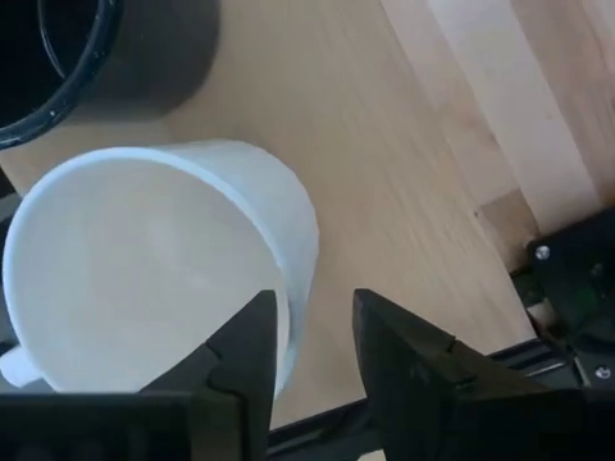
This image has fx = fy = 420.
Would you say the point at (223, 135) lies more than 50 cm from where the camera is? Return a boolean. False
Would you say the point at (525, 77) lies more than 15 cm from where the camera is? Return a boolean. True
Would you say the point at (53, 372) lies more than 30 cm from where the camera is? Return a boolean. False
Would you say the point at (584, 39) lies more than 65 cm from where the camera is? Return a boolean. False
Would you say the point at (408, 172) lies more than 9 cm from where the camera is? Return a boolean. True
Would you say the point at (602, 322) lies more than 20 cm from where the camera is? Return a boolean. True
